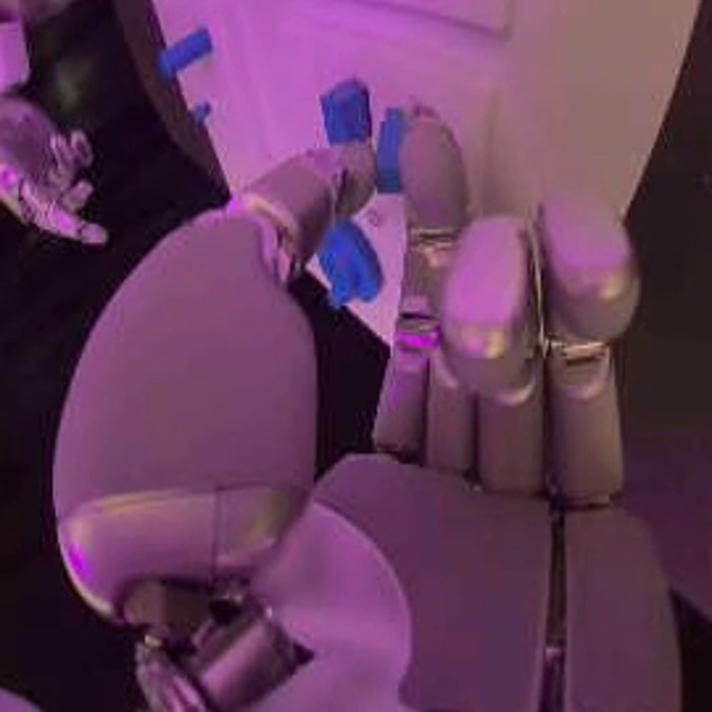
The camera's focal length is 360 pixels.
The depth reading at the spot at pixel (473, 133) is 0.11 metres.
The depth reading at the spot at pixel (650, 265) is 0.10 metres.
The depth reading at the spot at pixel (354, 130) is 0.13 metres.
